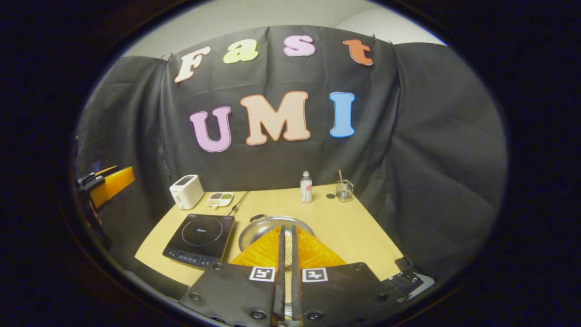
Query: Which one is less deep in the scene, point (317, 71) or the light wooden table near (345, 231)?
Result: Looks like the light wooden table near (345, 231).
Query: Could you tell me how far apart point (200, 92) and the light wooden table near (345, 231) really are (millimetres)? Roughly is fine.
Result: Roughly 1140 millimetres.
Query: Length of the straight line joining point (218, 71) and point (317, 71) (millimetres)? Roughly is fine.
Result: Approximately 592 millimetres.
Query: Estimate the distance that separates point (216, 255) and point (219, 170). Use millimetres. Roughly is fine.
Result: Roughly 620 millimetres.
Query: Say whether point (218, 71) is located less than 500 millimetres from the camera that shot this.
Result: no
